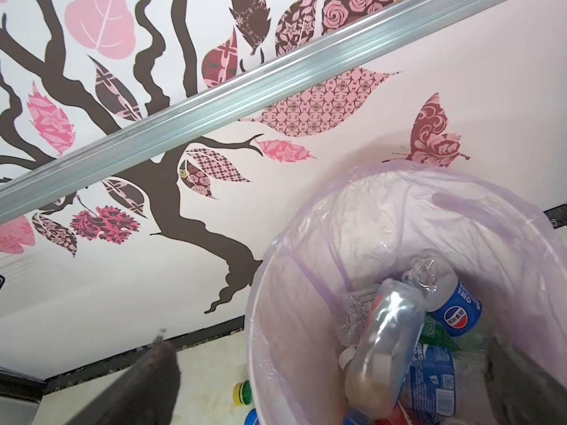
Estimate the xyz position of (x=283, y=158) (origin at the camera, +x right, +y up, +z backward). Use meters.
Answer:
(0.003, 0.072, -0.434)

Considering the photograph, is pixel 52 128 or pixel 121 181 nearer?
pixel 52 128

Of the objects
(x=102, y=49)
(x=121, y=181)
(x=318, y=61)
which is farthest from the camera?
(x=121, y=181)

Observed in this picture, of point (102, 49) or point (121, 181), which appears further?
point (121, 181)

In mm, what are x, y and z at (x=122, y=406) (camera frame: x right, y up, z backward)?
(-35, -40, -83)

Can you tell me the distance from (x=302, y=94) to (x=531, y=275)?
28.6 cm

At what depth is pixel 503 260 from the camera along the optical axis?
294mm

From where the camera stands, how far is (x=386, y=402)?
13.58 inches

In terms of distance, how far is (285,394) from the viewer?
26.9 centimetres

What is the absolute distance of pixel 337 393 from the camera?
0.407m

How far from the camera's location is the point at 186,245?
558 mm

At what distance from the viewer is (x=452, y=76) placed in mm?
346

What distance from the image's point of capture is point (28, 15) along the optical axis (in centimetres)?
29.1

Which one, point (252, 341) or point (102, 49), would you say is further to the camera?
point (102, 49)

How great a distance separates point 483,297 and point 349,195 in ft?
0.723

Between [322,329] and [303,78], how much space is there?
0.954 ft

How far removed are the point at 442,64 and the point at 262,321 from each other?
32.9cm

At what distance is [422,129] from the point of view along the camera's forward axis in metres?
0.405

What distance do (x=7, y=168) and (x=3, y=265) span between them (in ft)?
0.690

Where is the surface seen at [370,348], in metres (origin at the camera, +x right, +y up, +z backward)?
(0.096, -0.135, -0.345)

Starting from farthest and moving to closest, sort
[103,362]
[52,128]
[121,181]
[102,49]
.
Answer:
[103,362] → [121,181] → [52,128] → [102,49]

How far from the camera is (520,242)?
0.819 feet

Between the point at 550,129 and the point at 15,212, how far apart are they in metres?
0.713
